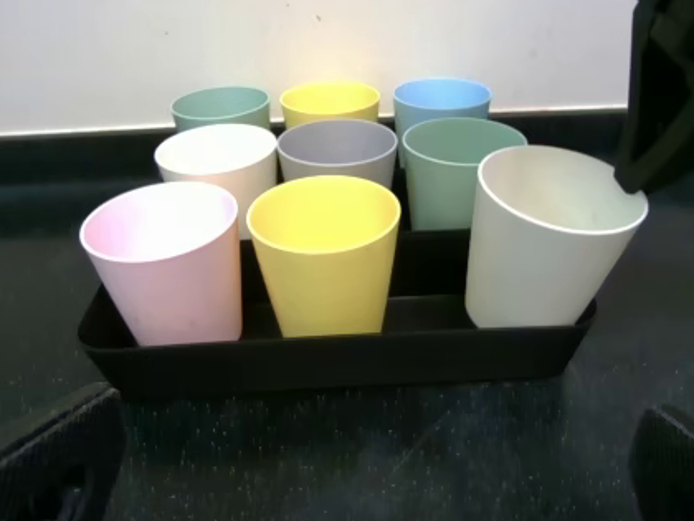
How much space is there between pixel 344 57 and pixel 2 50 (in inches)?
11.88

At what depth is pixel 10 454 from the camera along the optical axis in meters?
0.07

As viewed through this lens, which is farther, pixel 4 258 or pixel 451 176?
pixel 4 258

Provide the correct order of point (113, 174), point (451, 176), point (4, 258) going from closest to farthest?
point (451, 176) → point (4, 258) → point (113, 174)

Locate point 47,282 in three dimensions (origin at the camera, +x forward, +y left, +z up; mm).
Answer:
(388, 217, -16)

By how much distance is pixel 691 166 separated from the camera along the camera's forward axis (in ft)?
0.67

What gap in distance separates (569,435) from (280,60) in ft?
1.26

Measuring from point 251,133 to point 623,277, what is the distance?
0.27m

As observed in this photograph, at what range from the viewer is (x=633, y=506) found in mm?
229

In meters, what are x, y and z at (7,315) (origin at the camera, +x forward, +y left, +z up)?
(0.356, 0.226, -0.036)

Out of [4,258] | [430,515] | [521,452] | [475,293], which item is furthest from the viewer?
[4,258]

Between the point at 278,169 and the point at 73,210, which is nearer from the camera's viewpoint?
the point at 278,169

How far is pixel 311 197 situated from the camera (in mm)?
298

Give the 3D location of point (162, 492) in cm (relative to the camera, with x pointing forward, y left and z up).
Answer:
(24.3, 8.4, -10.6)

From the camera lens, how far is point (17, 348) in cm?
32.8

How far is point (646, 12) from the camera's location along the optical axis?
194 millimetres

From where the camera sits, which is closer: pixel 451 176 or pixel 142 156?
pixel 451 176

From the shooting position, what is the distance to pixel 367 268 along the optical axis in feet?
0.86

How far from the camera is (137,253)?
0.964ft

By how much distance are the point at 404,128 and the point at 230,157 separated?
0.14 m

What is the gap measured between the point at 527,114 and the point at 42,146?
456mm

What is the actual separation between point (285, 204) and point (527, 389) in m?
0.16

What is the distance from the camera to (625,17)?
0.46 meters
